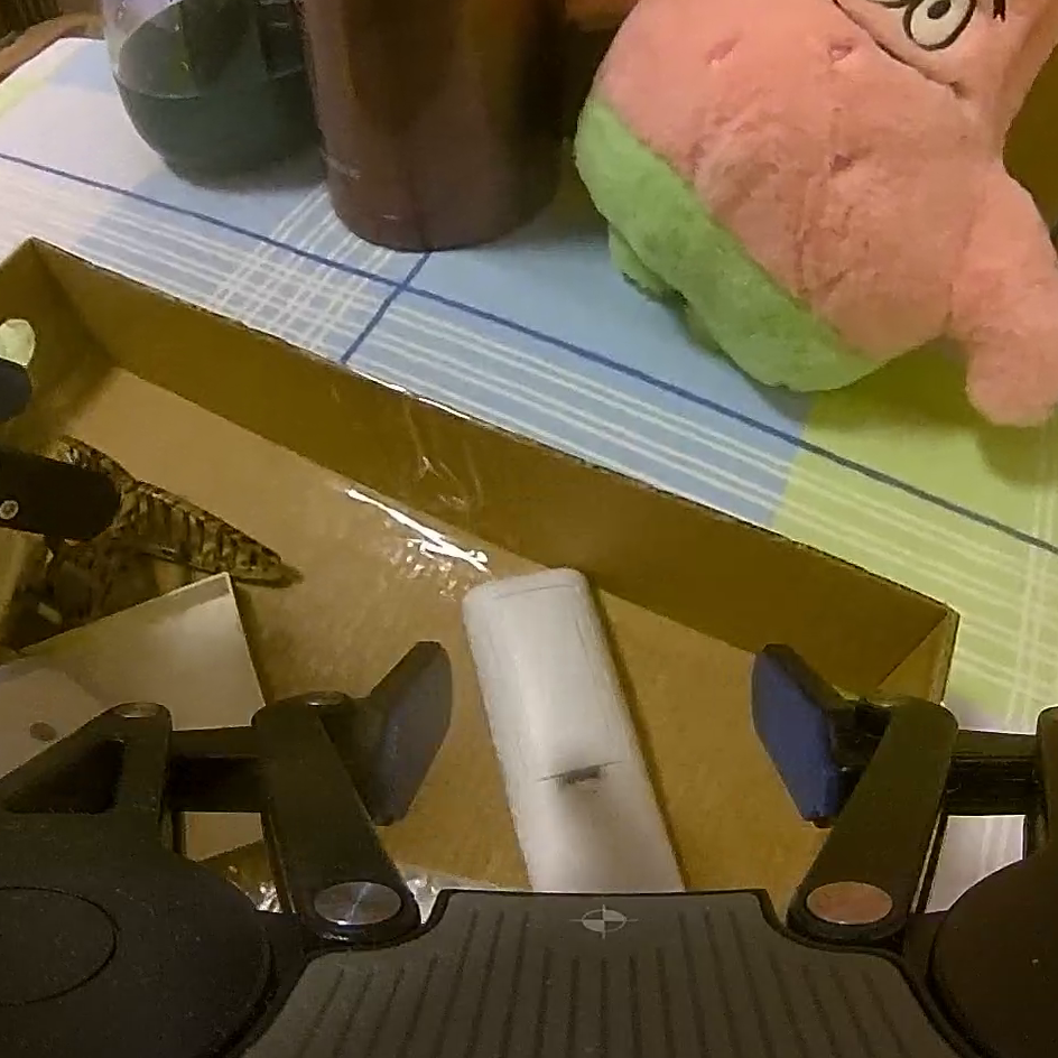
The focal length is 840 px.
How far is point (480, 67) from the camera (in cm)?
29.2
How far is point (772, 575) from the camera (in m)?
0.217
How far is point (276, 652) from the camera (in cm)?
24.1
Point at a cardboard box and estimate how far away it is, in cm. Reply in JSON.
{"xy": [395, 501], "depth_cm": 27.1}
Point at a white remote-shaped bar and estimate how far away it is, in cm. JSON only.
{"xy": [588, 820], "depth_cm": 20.6}
